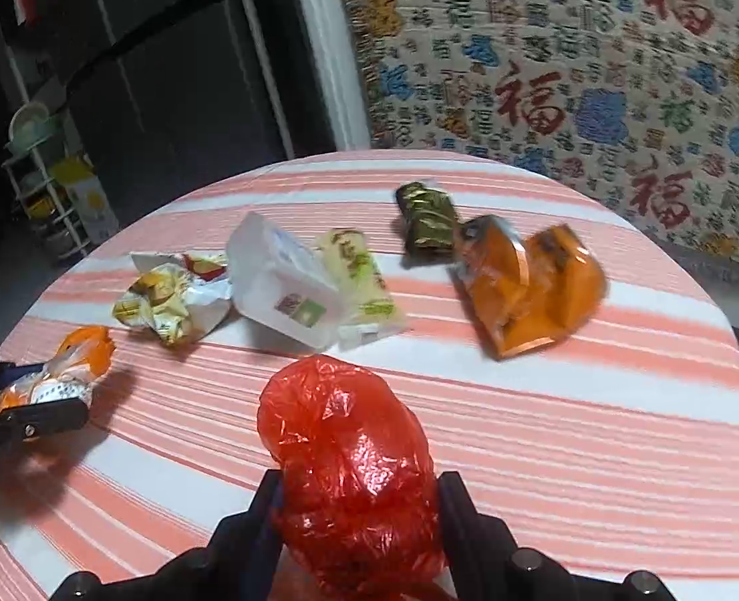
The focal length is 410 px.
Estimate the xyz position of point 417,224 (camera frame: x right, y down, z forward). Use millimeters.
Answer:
(34, -55, 292)

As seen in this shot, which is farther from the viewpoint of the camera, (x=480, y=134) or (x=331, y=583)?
(x=480, y=134)

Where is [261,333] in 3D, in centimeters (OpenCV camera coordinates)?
(-7.2, 2.1, 26.6)

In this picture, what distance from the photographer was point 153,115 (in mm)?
910

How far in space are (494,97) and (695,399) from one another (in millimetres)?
612

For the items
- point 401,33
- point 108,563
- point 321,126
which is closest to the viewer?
point 108,563

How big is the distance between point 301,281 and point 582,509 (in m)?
0.178

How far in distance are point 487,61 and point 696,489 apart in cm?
67.2

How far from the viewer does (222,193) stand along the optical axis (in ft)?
1.578

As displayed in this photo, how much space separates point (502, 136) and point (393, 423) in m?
0.692

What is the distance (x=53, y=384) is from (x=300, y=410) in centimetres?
17.4

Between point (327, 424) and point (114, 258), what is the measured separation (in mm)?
424

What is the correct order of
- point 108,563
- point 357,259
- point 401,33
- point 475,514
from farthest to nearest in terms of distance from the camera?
1. point 401,33
2. point 357,259
3. point 108,563
4. point 475,514

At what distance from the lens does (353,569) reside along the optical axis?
0.087 m

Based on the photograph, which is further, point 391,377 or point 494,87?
point 494,87

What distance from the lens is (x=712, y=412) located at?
0.546ft

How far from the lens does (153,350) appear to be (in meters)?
0.271

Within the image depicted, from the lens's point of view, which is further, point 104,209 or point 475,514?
point 104,209

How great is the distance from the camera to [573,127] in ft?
1.948

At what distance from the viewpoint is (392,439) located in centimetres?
10.8

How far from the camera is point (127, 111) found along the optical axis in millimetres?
939

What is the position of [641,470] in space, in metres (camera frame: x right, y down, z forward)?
(0.133, 0.075, 0.153)

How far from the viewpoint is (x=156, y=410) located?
226mm
